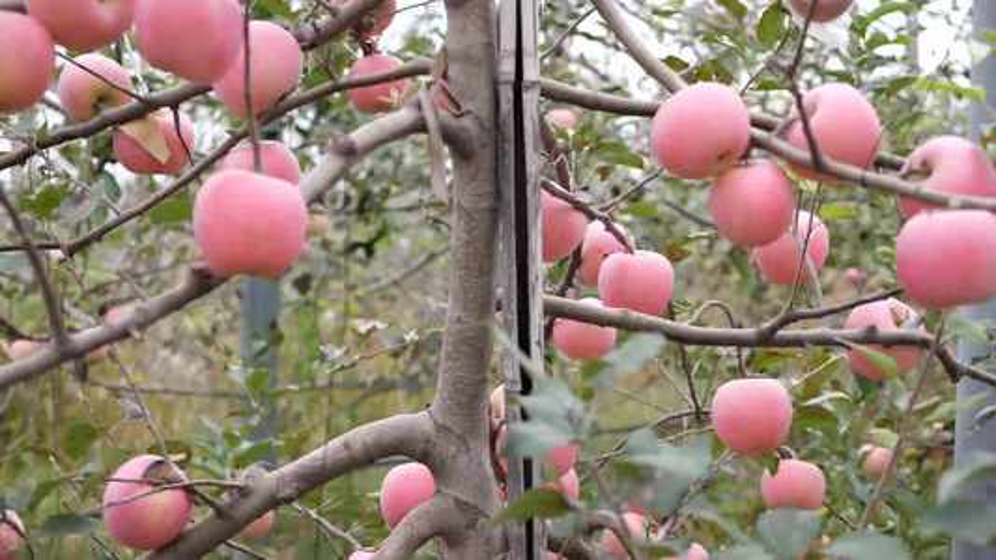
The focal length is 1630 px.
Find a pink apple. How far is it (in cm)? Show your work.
Location: (249, 224)
Edges: (195, 206), (303, 241)
Size in the image = sqrt((303 - 195)**2 + (241 - 206)**2) = 114 px
Real size ~ 8.5 cm
Depth = focal length * real size / size in the image = 1630 * 8.5 / 114 = 121.5 cm
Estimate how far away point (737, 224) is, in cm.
135.4
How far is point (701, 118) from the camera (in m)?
1.338
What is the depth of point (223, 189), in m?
1.228
